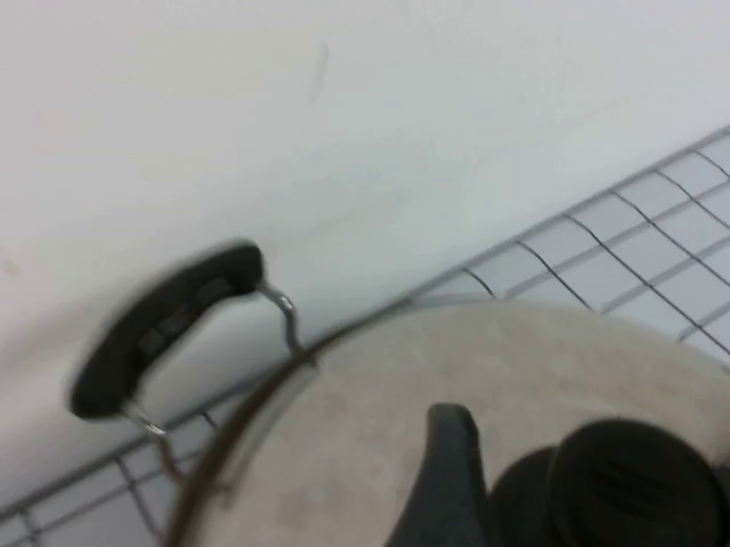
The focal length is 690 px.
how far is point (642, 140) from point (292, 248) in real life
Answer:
I'd say 331 millimeters.
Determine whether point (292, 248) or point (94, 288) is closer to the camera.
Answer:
It looks like point (94, 288) is nearer.
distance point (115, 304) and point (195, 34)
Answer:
144 millimeters
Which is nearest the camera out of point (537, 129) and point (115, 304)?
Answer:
Looks like point (115, 304).
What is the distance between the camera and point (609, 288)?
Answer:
It's roughly 537 millimeters from the lens.
